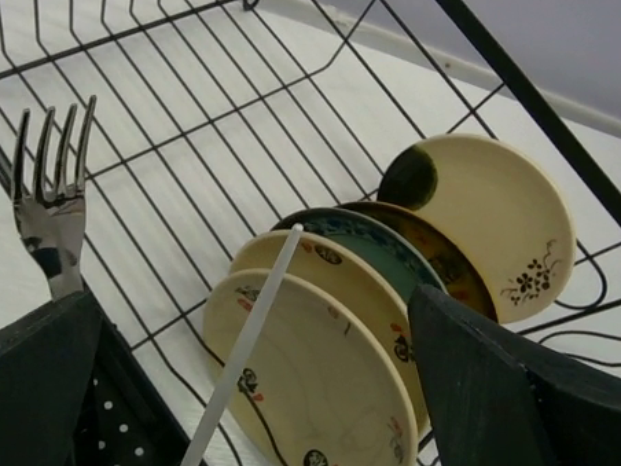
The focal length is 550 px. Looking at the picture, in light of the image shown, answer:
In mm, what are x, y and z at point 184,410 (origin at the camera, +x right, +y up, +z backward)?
(-80, -113, -340)

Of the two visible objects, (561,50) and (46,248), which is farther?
(561,50)

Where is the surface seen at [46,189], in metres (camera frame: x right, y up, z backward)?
(-0.087, 0.014, -0.172)

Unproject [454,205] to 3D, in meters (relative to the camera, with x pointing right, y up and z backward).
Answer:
(0.107, 0.021, -0.415)

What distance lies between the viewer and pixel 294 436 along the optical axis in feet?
1.12

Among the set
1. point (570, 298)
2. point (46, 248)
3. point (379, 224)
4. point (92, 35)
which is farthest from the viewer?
point (570, 298)

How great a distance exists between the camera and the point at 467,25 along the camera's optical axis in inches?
14.77

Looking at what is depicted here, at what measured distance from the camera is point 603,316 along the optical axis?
52.9 centimetres

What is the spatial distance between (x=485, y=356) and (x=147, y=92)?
14.78 inches

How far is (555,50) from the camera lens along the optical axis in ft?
1.90

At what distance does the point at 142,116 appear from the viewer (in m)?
0.40

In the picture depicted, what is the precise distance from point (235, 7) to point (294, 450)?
0.37 meters

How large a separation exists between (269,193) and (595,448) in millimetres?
370

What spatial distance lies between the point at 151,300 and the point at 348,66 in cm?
28.9

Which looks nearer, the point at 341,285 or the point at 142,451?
the point at 142,451

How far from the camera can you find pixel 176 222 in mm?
385

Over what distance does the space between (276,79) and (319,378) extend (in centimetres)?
27.0

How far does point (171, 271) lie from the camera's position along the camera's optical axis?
1.218ft

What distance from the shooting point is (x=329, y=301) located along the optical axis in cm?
26.7

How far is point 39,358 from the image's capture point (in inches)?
4.21

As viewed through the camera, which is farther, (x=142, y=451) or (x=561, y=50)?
(x=561, y=50)

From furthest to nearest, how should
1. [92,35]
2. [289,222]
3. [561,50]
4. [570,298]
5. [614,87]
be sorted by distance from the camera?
[614,87], [561,50], [570,298], [92,35], [289,222]

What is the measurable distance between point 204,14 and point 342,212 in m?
0.26
